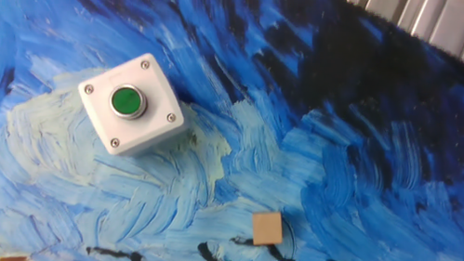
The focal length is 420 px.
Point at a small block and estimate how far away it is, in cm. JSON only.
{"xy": [266, 219], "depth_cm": 41.0}
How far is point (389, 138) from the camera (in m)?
0.449
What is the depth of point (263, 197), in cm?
43.8
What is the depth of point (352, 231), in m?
0.443
